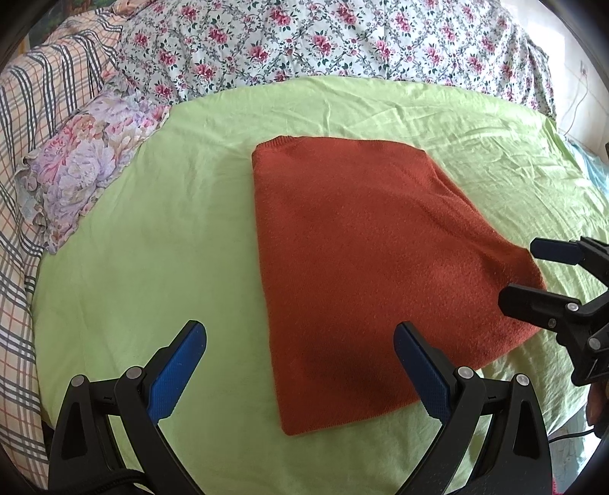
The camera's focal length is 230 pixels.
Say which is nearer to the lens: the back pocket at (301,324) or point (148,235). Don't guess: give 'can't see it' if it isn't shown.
can't see it
What's the camera's distance to point (451,353)? Report lengths in centimeters. Number only.
12.6
Let me know the depth of point (238,386). Report lengths in centimeters. Number only.
16.2
At which pixel can you see a light green sheet, and how far away, in centimeters? Don't guess: give 'can't see it' if it isn't shown.
(171,236), 26.6 cm
Where in the image do you see a rust-orange knit garment, and how far from the camera (in centimeters)? Don't guess: give 'can't see it' if it isn't shown.
(365,267), 17.4 cm
